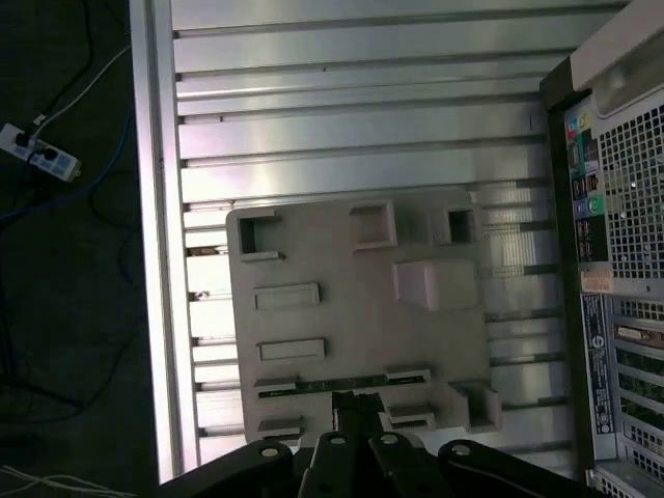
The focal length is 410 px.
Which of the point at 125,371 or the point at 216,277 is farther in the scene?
the point at 125,371

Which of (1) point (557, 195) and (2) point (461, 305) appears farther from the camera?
(1) point (557, 195)

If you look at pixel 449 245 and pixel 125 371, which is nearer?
pixel 449 245

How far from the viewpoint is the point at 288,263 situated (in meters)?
0.355

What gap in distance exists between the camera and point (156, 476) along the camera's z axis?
115.4 cm

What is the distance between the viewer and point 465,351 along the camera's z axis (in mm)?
357

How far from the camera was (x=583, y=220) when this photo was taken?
339 mm

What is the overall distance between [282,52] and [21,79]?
4.041ft

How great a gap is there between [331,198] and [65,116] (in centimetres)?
118.1

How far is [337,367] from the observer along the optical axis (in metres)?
0.352

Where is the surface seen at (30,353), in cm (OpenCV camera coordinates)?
(-85.3, 28.1, 114.9)

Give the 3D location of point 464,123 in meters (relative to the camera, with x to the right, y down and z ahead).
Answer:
(0.120, -0.118, 0.370)

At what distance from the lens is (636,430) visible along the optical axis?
320mm

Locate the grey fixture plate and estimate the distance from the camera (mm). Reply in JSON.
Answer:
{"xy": [342, 265], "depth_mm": 355}

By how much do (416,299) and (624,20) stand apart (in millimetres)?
223

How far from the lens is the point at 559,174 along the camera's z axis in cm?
35.1

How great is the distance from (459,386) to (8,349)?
1305 mm

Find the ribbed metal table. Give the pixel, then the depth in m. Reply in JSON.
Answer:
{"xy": [353, 125], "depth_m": 0.369}

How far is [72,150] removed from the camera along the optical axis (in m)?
1.179
